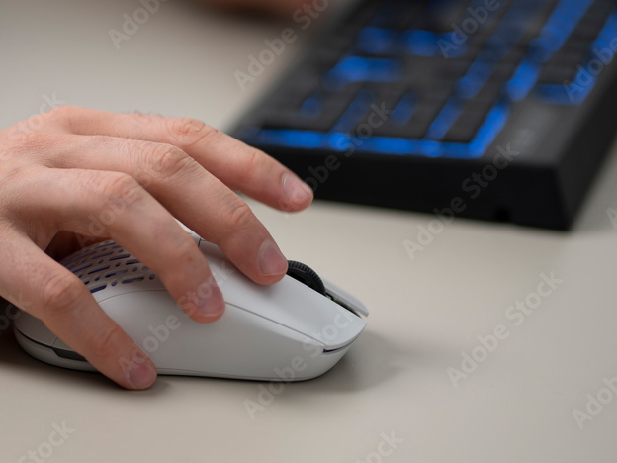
Can you tell if point column 496, row 344 is more than 30 centimeters away from the camera? Return a boolean.
true
Which one is closer up, point column 340, row 377 or point column 429, row 172? Reply in plain English.
Looks like point column 340, row 377.
Measure the white computer mouse at pixel column 221, row 344 to point column 225, row 402, straight line. Reply in plain English.
Estimated: 1.9 centimeters.
What's the depth to the white computer mouse? Reply in plain English.
That's 48.7 centimeters.
Give me the depth of point column 225, row 402. Reply in plain English.
The camera is 48.2 centimeters from point column 225, row 402.
